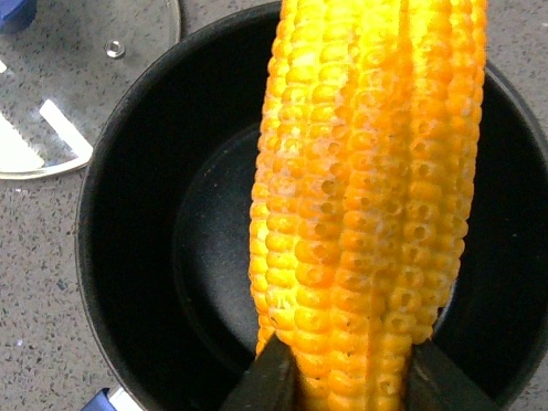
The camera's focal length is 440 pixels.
left or right to line up w/ the lid at pixel (35, 83)?
left
How does the arm need to move the fingertips, in the gripper frame, to reach the corn at pixel (365, 186), in cm?
right 0.5 / up 3.6 / back 0.0
Where does the pot at pixel (162, 249) sit laterally compared with the fingertips, in cm?
left 7.4
gripper pushed 9 centimetres where it points... still short of the lid at pixel (35, 83)? Answer yes or no.
yes
Compute the distance along the gripper's forward axis from the finger tips to the pot at pixel (162, 249). In cm, please.
10.6
